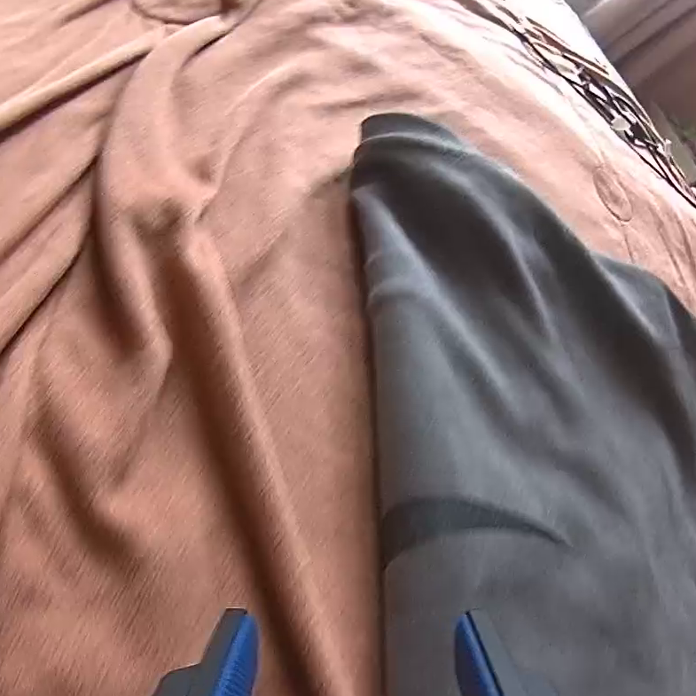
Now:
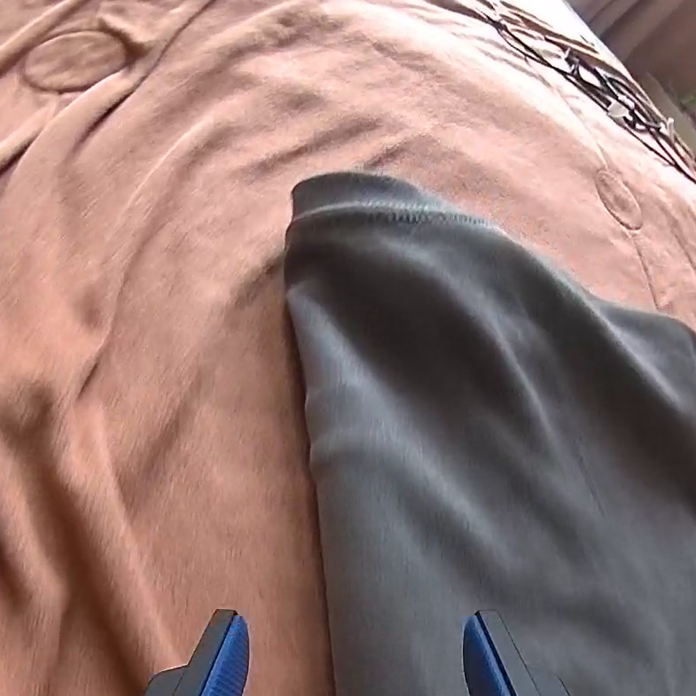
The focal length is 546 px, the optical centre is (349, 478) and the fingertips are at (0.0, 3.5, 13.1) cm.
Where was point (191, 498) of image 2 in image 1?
[274, 312]
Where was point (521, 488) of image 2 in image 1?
[526, 358]
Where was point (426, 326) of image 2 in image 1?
[461, 227]
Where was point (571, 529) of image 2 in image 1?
[563, 397]
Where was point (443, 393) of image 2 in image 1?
[471, 276]
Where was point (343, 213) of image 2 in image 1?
[403, 139]
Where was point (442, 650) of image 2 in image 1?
[469, 449]
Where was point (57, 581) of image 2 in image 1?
[167, 339]
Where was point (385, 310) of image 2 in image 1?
[431, 210]
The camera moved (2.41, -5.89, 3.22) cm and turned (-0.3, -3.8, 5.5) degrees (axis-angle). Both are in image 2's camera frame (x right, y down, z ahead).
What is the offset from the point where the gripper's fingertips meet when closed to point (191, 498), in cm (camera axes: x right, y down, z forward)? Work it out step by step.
Match in image 1: (274, 312)
Lens distortion: small
With the camera's turn undone = (274, 312) rotated by (0.3, 3.8, -5.5) degrees = (295, 316)
Parallax in y = 316 - 498 = -182 px
Pixels from centre = 316 - 478 = -162 px
Depth = (focal length × move down - pixels from centre × move ahead) / parallax = (546 × (-5.89) - (-162) × 3.22) / (-182) = (-3215.94 - (-521.64)) / (-182) = -2694.3 / (-182) = 14.8 cm
Right of the camera = (x - centre x) × depth / focal length = (191 - 349) × 14.8 / 546 = -4.3 cm
Down from the camera = (y - centre y) × depth / focal length = (498 - 478) × 14.8 / 546 = 0.5 cm
Offset = (right, down, depth) - fingertips = (-4.3, 0.5, 14.8) - (0.0, 3.5, 13.1) = (-4.3, -3.0, 1.7) cm
Would the fingertips close on that exact spot? no
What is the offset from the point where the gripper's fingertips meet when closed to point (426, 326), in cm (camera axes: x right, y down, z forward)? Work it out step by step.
Match in image 1: (461, 227)
Lens distortion: too large to triangulate
Depth ≈ 16.4 cm
Right of the camera ≈ 2.4 cm
Down from the camera ≈ -4.7 cm
Offset = (right, down, depth) - fingertips = (2.4, -4.7, 16.4) - (0.0, 3.5, 13.1) = (2.4, -8.2, 3.3) cm
Would the fingertips close on that exact spot? no
